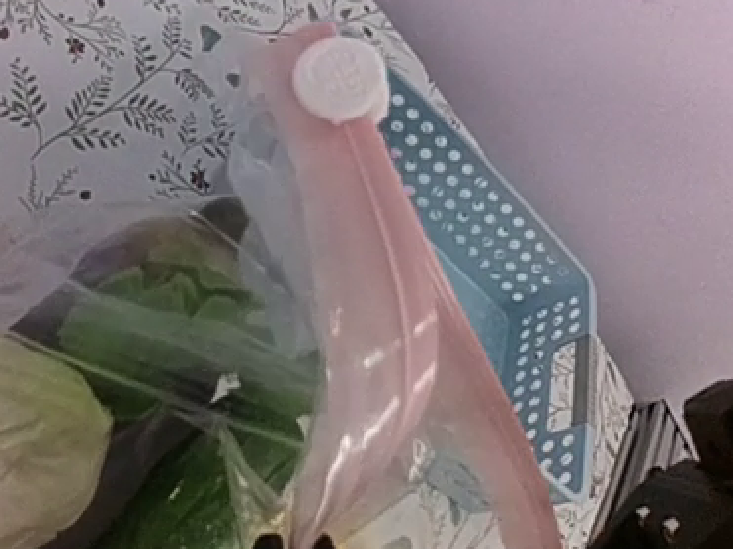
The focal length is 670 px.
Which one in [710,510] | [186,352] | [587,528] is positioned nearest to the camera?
[710,510]

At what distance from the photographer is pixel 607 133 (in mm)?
680

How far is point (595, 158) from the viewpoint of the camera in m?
0.698

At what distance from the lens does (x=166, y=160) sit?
0.382m

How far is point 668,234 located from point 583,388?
0.315m

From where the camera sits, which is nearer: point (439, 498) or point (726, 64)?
point (439, 498)

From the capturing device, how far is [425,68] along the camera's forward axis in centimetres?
75.2

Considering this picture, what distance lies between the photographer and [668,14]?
60.2cm

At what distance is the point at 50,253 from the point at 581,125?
1.879 feet

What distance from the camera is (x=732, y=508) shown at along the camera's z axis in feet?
0.401

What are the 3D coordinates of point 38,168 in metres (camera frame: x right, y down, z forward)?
(-0.168, -0.053, 0.315)

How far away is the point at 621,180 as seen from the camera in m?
0.693

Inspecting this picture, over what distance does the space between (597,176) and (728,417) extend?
598 millimetres

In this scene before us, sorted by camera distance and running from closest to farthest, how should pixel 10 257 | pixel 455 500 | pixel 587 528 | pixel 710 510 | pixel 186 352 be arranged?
pixel 710 510, pixel 186 352, pixel 10 257, pixel 455 500, pixel 587 528

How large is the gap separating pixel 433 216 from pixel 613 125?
0.936 ft

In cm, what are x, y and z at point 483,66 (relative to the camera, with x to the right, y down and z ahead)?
(13.3, -22.9, 72.0)

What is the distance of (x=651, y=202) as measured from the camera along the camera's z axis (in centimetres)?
68.4

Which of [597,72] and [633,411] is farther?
[633,411]

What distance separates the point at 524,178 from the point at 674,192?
171mm

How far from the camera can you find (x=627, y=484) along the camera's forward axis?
2.037 ft

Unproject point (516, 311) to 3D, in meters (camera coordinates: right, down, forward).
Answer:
(0.126, 0.031, 0.560)

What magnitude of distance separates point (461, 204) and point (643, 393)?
419 mm

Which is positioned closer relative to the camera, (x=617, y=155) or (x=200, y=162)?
(x=200, y=162)
